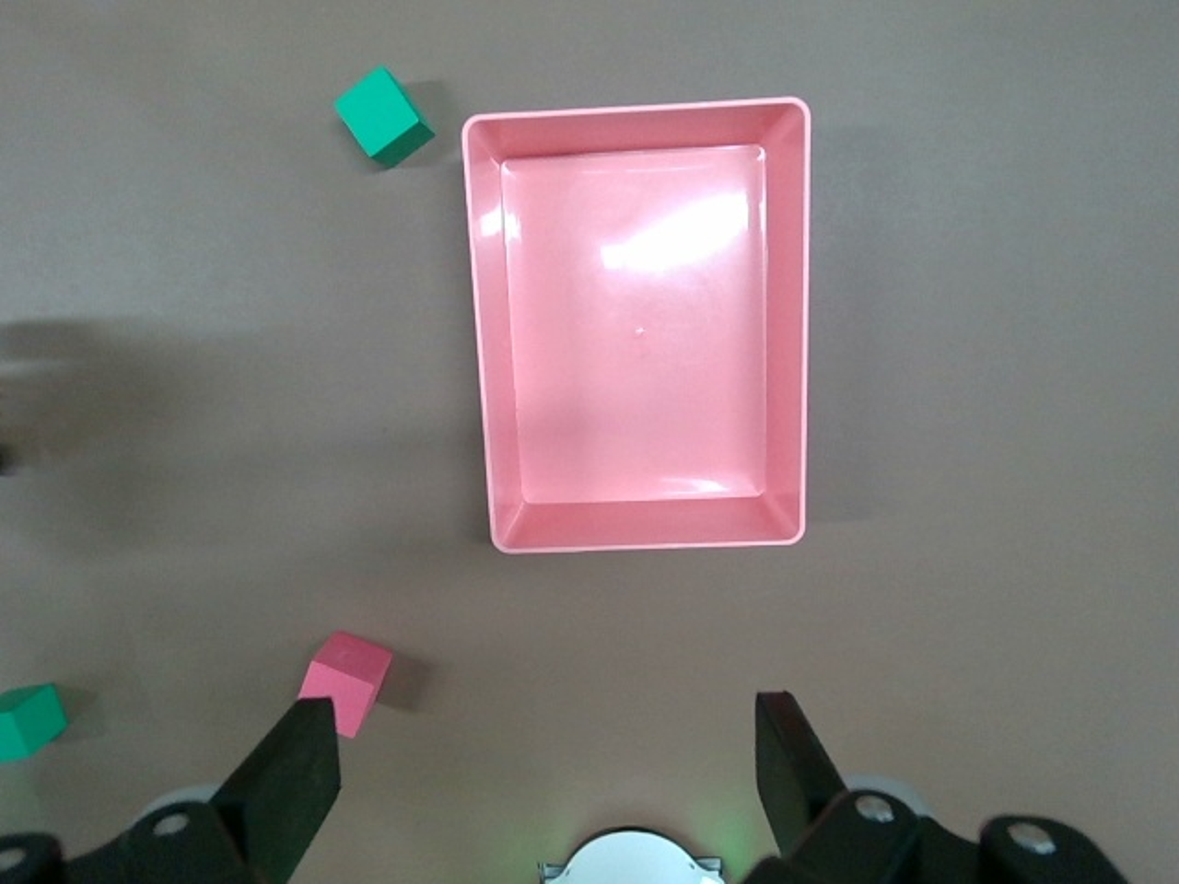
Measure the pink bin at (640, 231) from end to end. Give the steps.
True size: about 32.7 cm
Edges: (634, 108), (660, 546)
Size in the image = sqrt((660 - 634)^2 + (546 - 108)^2) = 439 px
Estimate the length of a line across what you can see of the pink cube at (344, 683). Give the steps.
True size: about 6.6 cm
Edges: (308, 668), (376, 697)
Size in the image = sqrt((376 - 308)^2 + (697 - 668)^2) = 74 px
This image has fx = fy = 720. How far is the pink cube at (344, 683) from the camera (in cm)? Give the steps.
Distance from the camera = focal length * true size / size in the image = 720 * 6.6 / 74 = 64.2 cm
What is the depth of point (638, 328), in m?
0.62
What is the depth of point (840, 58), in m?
0.57
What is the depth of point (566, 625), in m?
0.68
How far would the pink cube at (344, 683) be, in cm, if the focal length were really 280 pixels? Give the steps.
Distance from the camera = focal length * true size / size in the image = 280 * 6.6 / 74 = 25.0 cm
